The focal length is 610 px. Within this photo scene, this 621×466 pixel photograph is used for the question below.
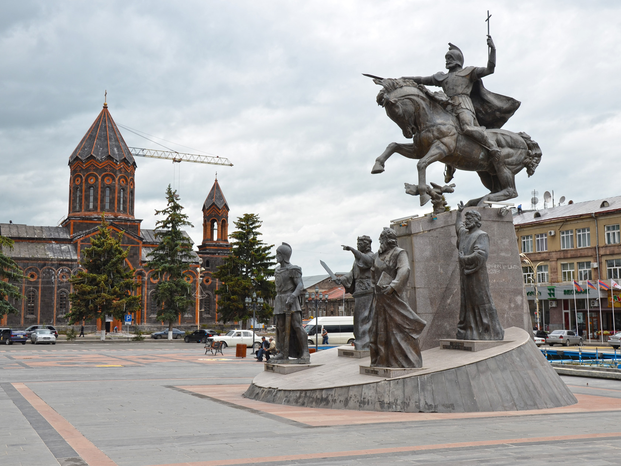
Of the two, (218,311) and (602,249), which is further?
(218,311)

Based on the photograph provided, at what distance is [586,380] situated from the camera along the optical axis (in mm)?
14872

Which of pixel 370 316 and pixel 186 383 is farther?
pixel 186 383

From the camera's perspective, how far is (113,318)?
5196 centimetres

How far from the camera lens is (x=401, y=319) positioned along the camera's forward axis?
8.43 meters

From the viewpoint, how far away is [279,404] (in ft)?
30.5

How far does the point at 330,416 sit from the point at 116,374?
10895 millimetres

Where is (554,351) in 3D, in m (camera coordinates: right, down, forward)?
(7.99, 3.88, 20.05)

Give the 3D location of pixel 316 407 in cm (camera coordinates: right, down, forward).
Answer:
(9, 251, 874)

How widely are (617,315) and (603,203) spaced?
8.23 m

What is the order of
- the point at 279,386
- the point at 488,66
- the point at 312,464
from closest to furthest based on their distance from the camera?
the point at 312,464, the point at 279,386, the point at 488,66

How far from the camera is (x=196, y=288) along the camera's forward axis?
67.6 metres

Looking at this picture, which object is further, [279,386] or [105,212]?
[105,212]

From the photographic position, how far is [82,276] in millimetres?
47072

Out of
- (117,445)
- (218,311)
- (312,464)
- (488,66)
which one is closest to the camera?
(312,464)

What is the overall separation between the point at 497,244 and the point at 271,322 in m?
57.4

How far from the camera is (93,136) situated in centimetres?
6421

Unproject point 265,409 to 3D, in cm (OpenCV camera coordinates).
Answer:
(-66, 257, 885)

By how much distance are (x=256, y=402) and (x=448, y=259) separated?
4.04 meters

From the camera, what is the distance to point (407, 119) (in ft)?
35.9

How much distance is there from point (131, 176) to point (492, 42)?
5813cm

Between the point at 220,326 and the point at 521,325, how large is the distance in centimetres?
5536

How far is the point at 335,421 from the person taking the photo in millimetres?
7549
